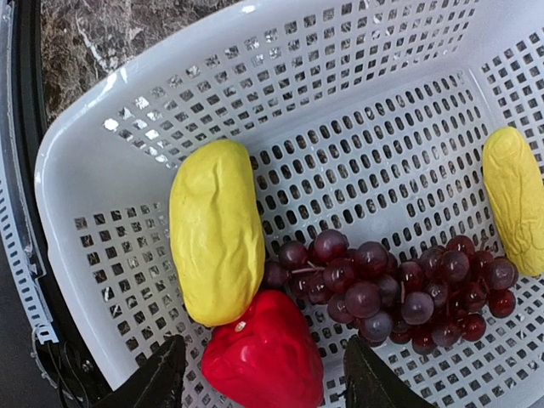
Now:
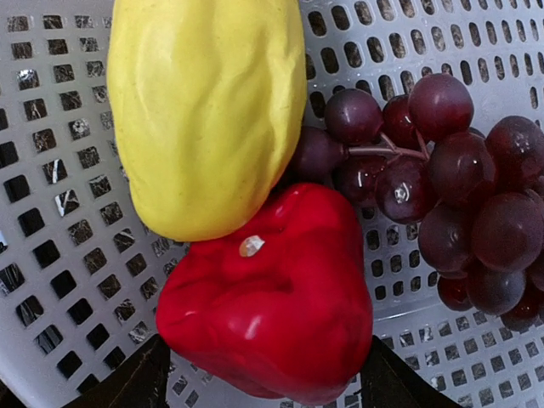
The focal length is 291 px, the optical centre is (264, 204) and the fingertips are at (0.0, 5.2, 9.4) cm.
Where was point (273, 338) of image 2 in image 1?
[253, 357]
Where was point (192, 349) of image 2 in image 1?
[219, 378]
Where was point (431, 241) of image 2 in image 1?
[331, 310]
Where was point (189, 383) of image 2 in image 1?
[211, 399]
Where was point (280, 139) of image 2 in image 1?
[254, 275]
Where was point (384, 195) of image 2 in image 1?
[308, 292]
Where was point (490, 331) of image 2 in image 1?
[412, 360]
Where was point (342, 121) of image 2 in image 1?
[285, 259]
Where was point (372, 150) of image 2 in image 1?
[303, 270]
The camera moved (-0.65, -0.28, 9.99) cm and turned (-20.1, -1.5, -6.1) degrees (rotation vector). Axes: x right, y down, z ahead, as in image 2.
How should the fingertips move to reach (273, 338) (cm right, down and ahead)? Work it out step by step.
In image 1: (253, 357)
Lens distortion: too large to triangulate
Depth ≈ 6.4 cm
Right of the camera ≈ 0.2 cm
Down from the camera ≈ 3.2 cm
Offset = (right, down, depth) − fingertips = (0.2, 3.2, 6.4) − (0.0, 5.2, 9.4) = (0.2, -2.0, -3.0) cm
Would the fingertips close on that exact spot? no
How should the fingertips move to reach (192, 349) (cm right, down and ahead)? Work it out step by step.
In image 1: (219, 378)
Lens distortion: too large to triangulate
Depth ≈ 7.6 cm
Right of the camera ≈ -2.1 cm
Down from the camera ≈ 4.3 cm
Offset = (right, down, depth) − fingertips = (-2.1, 4.3, 7.6) − (0.0, 5.2, 9.4) = (-2.1, -0.9, -1.8) cm
Would the fingertips close on that exact spot? maybe
